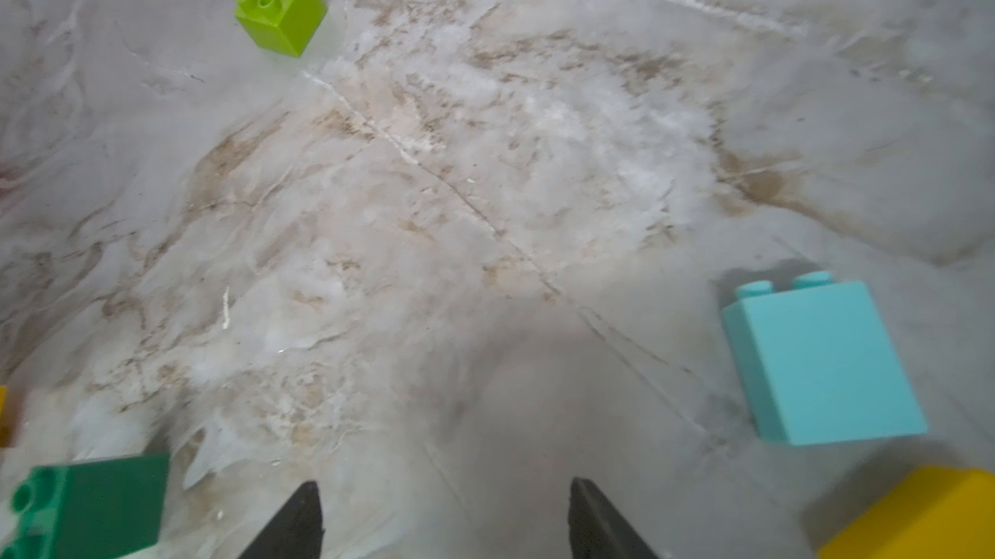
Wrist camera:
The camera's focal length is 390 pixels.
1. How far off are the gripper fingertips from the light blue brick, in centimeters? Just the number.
10.5
